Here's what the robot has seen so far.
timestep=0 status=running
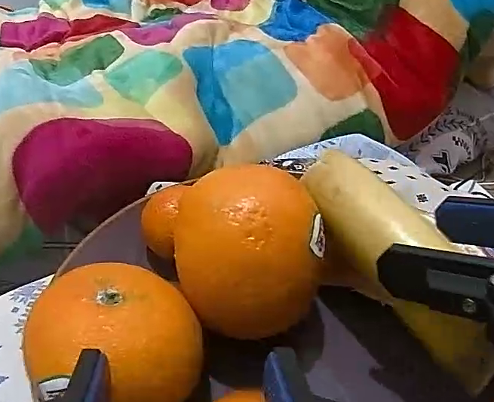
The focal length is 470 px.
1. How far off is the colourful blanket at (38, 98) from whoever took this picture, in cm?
37.8 centimeters
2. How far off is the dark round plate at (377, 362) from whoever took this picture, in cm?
17.7 centimeters
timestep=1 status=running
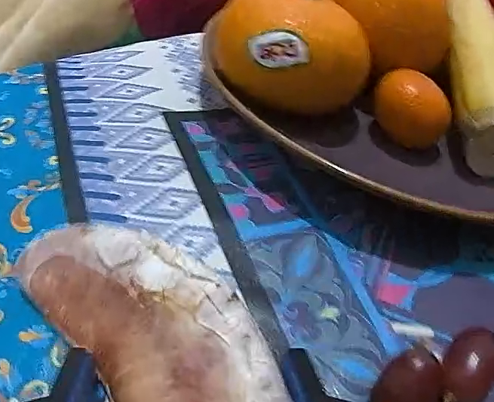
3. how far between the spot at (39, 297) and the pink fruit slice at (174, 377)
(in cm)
5.1 centimeters
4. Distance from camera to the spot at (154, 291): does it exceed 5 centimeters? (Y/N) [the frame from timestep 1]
Y
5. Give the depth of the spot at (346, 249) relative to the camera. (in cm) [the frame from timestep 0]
17.7 centimeters
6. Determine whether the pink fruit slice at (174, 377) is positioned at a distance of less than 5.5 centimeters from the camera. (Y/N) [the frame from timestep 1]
N
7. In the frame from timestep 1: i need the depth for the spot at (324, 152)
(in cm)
17.3 centimeters
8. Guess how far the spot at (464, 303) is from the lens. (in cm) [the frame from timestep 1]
14.8 centimeters
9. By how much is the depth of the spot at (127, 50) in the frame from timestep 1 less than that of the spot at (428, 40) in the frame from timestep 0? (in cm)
29.5 centimeters
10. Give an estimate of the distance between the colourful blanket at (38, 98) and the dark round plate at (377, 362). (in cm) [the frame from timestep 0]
35.0 centimeters
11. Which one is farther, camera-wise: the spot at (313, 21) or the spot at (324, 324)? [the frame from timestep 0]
the spot at (313, 21)
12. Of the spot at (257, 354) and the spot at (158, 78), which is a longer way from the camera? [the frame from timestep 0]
the spot at (158, 78)
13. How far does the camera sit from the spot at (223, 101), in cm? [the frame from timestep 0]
48.6 centimeters
